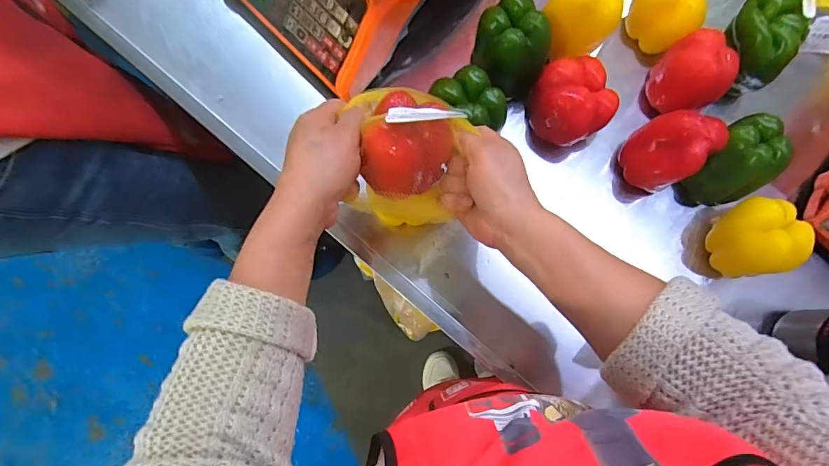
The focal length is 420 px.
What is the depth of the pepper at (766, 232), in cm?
48.5
